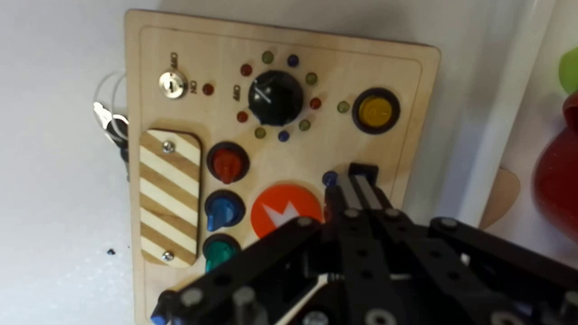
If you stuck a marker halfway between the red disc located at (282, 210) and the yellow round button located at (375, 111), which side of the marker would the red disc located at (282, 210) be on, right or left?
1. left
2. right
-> 1
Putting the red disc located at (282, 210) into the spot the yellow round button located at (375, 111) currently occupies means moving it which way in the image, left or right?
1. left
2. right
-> 2
